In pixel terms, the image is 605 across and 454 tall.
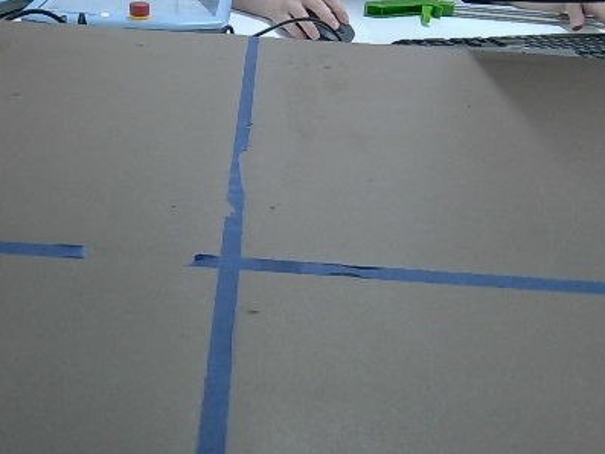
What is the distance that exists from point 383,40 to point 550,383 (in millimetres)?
870

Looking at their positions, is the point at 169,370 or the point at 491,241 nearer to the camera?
the point at 169,370

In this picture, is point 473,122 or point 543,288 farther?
point 473,122

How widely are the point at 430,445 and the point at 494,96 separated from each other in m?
0.398

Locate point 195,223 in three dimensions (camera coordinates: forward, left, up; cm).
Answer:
(37.0, 5.6, 0.2)

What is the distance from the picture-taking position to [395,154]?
0.473 m

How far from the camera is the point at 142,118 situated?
0.487 meters

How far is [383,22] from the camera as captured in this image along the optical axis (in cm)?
118.2

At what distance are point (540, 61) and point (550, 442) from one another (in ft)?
1.657

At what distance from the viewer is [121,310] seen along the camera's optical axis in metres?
0.301

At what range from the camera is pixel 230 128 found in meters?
0.483

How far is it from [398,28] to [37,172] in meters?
0.870

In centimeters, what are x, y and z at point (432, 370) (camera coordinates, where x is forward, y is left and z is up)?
(29.0, -5.1, -5.8)

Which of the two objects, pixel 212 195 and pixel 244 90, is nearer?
pixel 212 195

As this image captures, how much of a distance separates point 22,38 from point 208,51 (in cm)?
17.0

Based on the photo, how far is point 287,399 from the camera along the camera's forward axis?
26.6 cm

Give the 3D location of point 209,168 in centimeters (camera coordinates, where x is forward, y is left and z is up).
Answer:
(42.9, 5.7, 3.6)

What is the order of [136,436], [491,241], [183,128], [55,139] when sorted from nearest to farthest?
[136,436] → [491,241] → [55,139] → [183,128]

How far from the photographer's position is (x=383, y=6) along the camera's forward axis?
1217 mm

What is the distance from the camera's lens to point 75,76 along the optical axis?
0.544 metres

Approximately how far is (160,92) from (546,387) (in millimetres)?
358

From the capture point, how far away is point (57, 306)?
0.298 meters

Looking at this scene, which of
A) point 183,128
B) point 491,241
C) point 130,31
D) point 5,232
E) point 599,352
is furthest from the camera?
point 130,31
